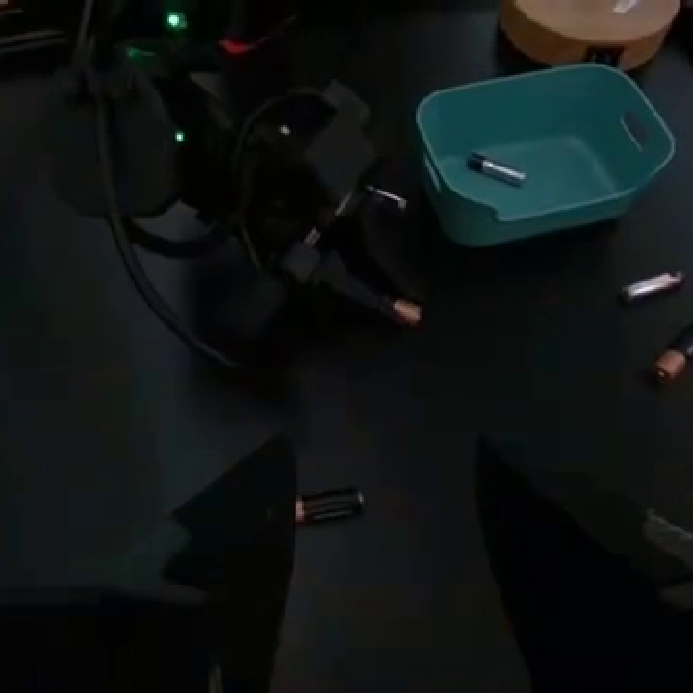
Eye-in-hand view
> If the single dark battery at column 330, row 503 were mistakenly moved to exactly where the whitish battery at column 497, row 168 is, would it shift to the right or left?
right
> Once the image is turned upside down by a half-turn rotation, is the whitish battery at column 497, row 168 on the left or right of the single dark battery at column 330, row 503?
left
